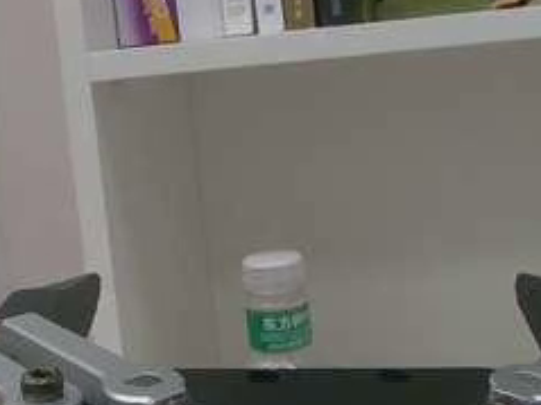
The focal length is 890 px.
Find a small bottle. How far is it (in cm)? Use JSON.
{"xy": [277, 311], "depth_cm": 55.3}
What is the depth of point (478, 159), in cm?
74.5
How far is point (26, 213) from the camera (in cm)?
82.5
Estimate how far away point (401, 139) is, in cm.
75.4
